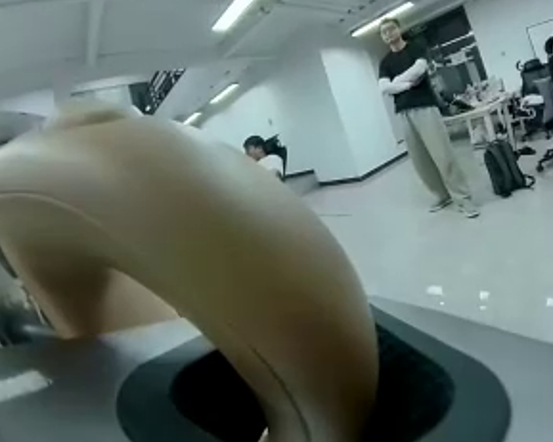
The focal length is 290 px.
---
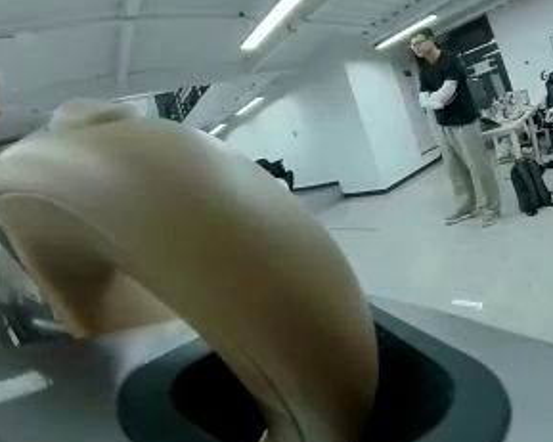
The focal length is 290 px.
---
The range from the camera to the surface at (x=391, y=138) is four hundred fifty-eight centimetres.
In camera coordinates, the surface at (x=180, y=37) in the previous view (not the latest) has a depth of three hundred forty-two centimetres.
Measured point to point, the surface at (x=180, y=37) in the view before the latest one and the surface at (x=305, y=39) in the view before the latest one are two hundred centimetres apart.
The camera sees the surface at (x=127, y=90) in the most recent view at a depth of three hundred fifty-one centimetres.
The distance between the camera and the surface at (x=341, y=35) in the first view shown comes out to four hundred twenty-five centimetres.
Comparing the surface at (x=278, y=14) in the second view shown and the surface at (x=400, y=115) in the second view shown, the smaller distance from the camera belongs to the surface at (x=278, y=14) in the second view shown.
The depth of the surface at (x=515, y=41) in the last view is two hundred ninety-seven centimetres.
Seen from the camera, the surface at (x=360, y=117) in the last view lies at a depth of four hundred thirty centimetres.
